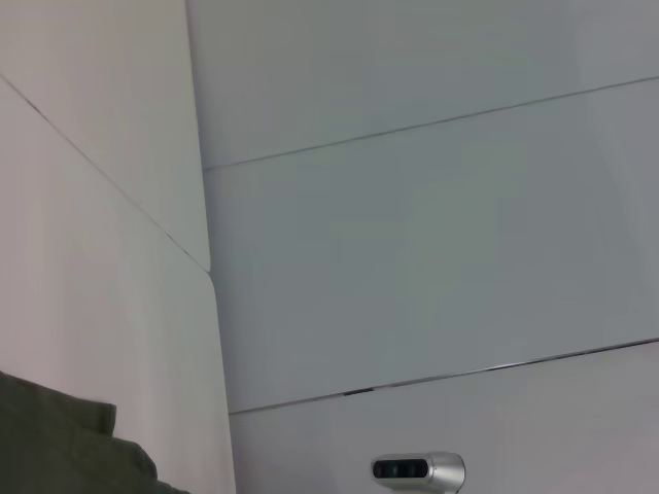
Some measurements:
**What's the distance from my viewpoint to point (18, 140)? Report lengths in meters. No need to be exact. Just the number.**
0.44

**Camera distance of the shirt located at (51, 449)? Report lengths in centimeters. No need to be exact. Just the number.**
38

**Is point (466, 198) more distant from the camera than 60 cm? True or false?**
true

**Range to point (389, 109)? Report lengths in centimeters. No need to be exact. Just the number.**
95

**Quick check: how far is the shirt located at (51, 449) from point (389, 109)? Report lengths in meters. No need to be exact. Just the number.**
0.71

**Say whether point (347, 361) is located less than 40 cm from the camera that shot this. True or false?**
false

